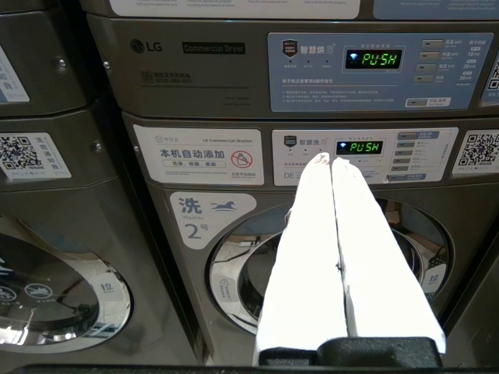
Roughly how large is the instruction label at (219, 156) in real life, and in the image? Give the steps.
Actual size: about 18.4 cm
Opposite edges: (142, 153), (262, 158)
Size in pixels = sqrt((262 - 142)^2 + (158 - 153)^2) = 120 px
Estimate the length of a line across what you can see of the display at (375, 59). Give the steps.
Actual size: about 7.0 cm
Opposite edges: (345, 59), (400, 59)
Size in pixels = 400 - 345 = 55 px
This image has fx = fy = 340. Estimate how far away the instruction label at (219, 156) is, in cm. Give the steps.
Distance from the camera = focal length * actual size / size in pixels = 340 * 18.4 / 120 = 52.1 cm
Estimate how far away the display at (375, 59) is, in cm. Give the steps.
Distance from the camera = focal length * actual size / size in pixels = 340 * 7.0 / 55 = 43.3 cm
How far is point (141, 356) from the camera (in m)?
0.975
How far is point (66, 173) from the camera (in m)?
0.543
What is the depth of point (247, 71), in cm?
43.0
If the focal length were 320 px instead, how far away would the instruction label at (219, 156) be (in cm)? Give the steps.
Distance from the camera = focal length * actual size / size in pixels = 320 * 18.4 / 120 = 49.1 cm
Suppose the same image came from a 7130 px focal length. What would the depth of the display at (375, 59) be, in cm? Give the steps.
Distance from the camera = focal length * actual size / size in pixels = 7130 * 7.0 / 55 = 907.5 cm
